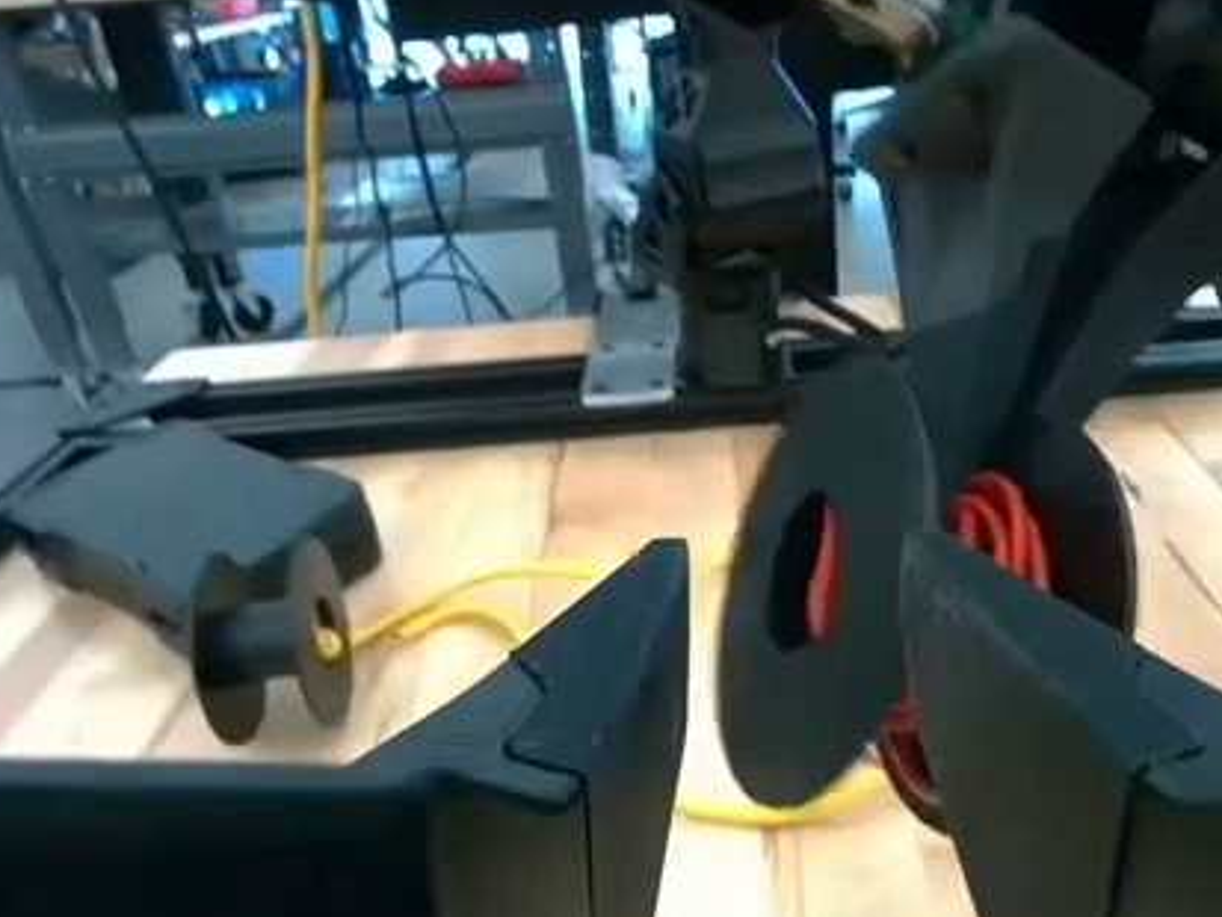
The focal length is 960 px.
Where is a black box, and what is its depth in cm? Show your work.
Location: (179, 513)
Edges: (46, 573), (338, 476)
Apparent span = √((338 − 46)² + (573 − 476)²) = 308 px
Actual span ≈ 13.9 cm
Depth = focal length × actual span ÷ apparent span = 960 × 13.9 ÷ 308 = 43.3 cm
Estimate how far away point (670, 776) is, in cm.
8.9
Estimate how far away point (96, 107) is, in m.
2.21
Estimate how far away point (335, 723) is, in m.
0.34
